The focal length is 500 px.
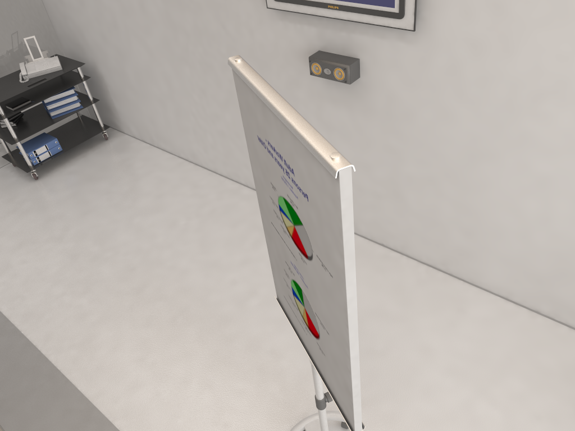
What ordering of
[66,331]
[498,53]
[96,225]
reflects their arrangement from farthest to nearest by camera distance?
1. [96,225]
2. [66,331]
3. [498,53]

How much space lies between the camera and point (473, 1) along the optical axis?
231cm

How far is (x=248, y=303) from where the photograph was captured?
346cm

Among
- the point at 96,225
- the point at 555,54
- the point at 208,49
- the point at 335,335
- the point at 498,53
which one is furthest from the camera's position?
the point at 96,225

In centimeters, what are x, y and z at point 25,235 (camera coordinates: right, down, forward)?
(-228, 18, 433)

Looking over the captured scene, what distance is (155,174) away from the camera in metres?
4.83

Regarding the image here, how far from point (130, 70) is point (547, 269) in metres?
3.87

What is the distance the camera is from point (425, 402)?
2.76m

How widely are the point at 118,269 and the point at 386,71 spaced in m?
2.47

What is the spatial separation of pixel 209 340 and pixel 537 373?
6.48ft

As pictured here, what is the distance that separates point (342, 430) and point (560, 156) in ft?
5.94

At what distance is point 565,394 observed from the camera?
270cm

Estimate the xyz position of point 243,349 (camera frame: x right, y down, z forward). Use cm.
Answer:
(-28, 85, 317)

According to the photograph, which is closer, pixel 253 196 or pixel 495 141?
pixel 495 141

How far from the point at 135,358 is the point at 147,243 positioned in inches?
43.5

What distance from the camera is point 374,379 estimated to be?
2903 millimetres

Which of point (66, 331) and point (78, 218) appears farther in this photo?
point (78, 218)

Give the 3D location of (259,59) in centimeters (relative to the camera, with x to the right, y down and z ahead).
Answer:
(-20, -109, 347)

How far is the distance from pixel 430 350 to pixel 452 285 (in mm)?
552

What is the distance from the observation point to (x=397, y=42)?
106 inches

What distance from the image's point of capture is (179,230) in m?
4.14

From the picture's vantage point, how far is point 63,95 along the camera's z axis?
16.3 ft
